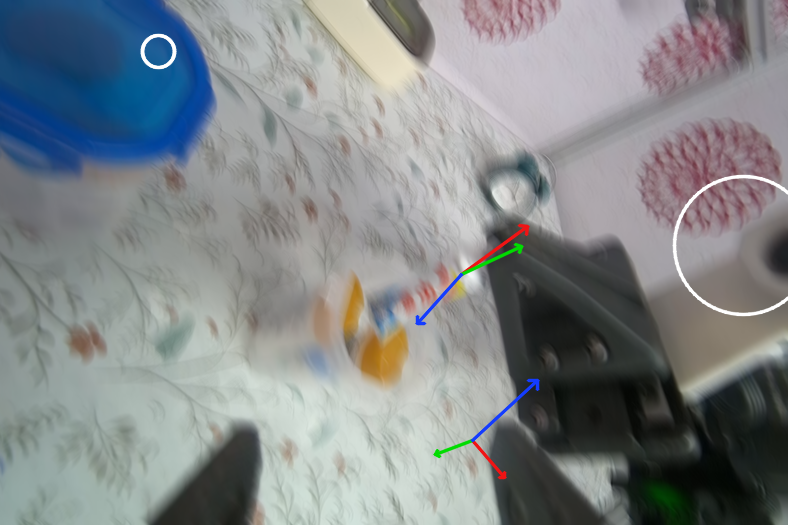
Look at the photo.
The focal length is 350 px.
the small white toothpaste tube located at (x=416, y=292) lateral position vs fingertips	right 1.7 cm
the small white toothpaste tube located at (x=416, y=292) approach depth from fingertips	8.7 cm
